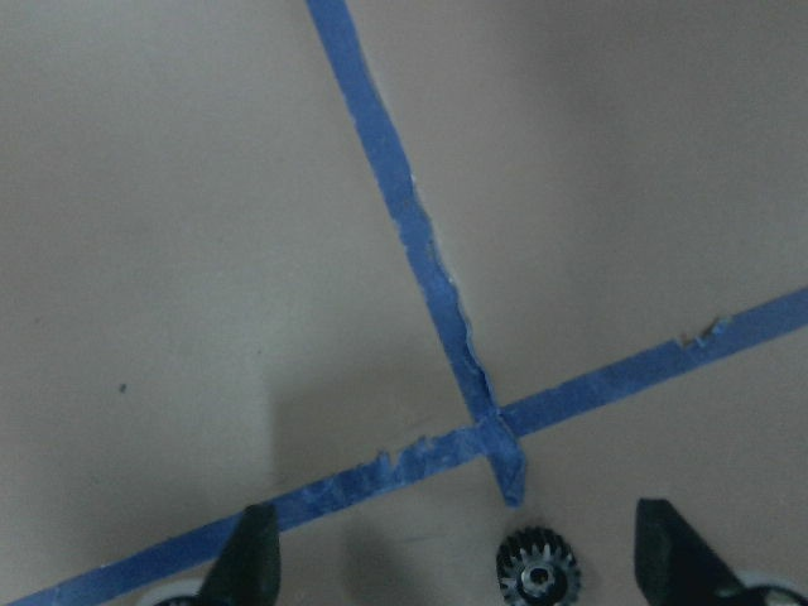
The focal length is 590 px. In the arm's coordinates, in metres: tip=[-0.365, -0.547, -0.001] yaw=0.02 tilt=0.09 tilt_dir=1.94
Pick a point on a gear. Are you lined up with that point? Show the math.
Gear: at (537, 567)
Spot straight below the gripper: (452, 506)
Error right in the image ≈ 0.023 m
Error up in the image ≈ -0.014 m
Image right, in the arm's axes = (cos(yaw), sin(yaw)) = (cos(0.02), sin(0.02)) = (1.000, 0.020)
Image up, in the arm's axes = (-sin(yaw), cos(yaw)) = (-0.020, 1.000)
Move = error right × image right + error up × image up = 0.023 × (1.000, 0.020) + (-0.014) × (-0.020, 1.000) = (0.023, -0.014) m
New position = tip + move = (-0.365, -0.547) + (0.023, -0.014) = (-0.342, -0.561) m
Length of the move = √(0.023² + (-0.014)²) = 0.027 m
Lined up (within 0.02 m)? 0.027 ≥ 0.02, so no
